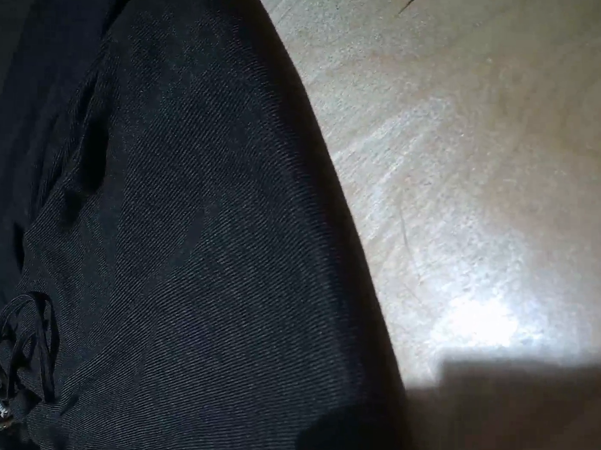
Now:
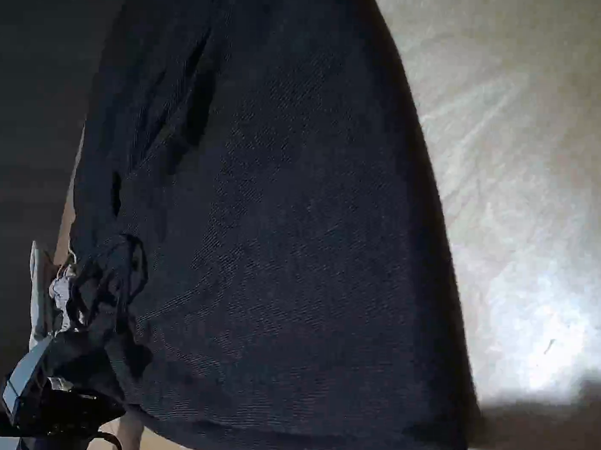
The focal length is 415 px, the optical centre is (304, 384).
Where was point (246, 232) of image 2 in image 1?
[156, 286]
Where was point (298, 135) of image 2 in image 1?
[200, 180]
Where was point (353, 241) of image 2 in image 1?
[272, 296]
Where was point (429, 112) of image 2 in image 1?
[342, 149]
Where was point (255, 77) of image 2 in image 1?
[149, 118]
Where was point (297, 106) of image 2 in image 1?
[197, 148]
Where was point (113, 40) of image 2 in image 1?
[8, 83]
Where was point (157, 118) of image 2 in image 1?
[52, 165]
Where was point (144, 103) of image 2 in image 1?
[38, 150]
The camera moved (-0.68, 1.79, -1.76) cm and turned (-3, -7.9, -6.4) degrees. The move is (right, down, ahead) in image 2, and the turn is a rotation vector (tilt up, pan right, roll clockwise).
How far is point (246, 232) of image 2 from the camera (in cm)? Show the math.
Same point in image 1: (156, 286)
Lens distortion: small
With the camera's turn undone = (156, 286) rotated by (3, 7.9, 6.4) degrees = (229, 254)
Disparity in y = 254 - 232 = 22 px
Pixels from centre = 254 - 384 = -130 px
Depth = (focal length * move down - pixels from centre * move ahead) / disparity = (415 * 1.79 - (-130) * (-1.76)) / 22 = (742.85 - 228.8) / 22 = 514.05 / 22 = 23.4 cm
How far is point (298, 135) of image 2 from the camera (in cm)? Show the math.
Same point in image 1: (200, 180)
Lens distortion: too large to triangulate
Depth ≈ 18.4 cm
